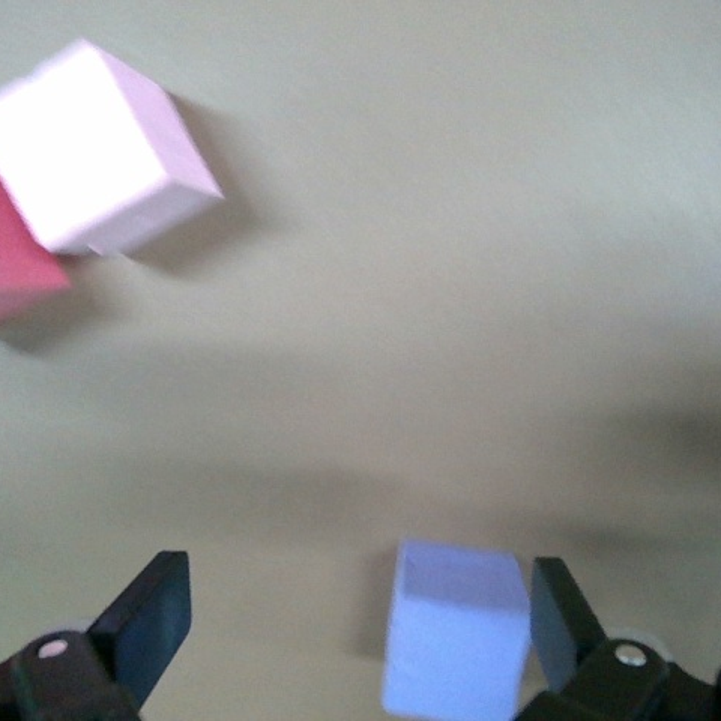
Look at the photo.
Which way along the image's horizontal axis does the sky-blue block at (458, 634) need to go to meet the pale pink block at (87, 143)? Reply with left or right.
Left
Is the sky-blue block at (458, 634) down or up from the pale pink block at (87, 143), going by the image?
Down
